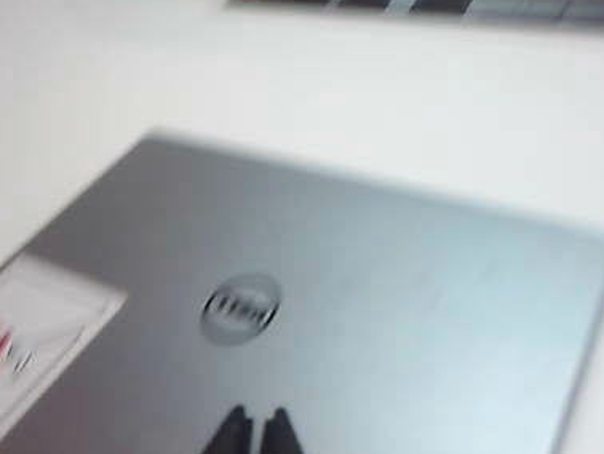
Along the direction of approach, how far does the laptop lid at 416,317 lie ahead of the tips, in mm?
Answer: About 194 millimeters
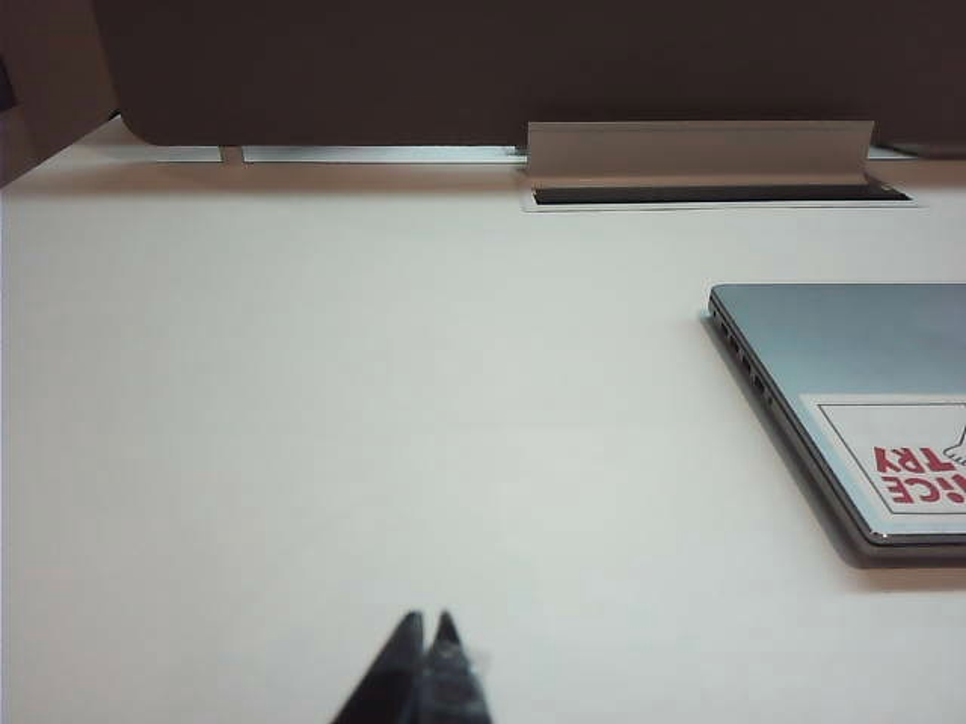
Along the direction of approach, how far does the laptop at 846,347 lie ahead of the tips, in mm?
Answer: About 288 millimeters
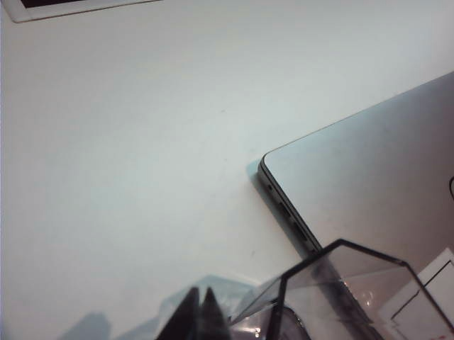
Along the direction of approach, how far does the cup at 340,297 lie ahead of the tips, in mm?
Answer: About 86 millimeters
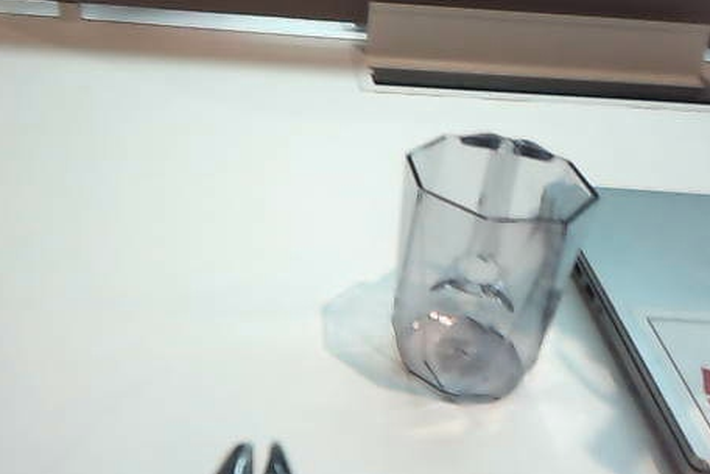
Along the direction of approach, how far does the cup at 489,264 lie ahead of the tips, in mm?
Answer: About 172 millimeters
